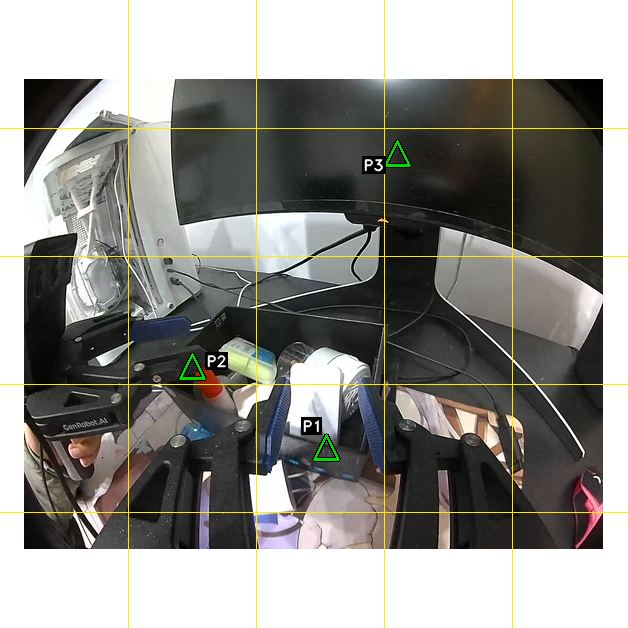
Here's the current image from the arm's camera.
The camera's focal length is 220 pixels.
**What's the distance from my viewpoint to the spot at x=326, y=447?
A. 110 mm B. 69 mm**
A

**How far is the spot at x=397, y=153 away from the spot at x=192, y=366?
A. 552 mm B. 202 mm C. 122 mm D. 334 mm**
B

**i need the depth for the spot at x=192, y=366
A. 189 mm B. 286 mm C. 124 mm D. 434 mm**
C

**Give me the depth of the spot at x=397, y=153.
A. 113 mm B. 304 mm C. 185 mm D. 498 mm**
A

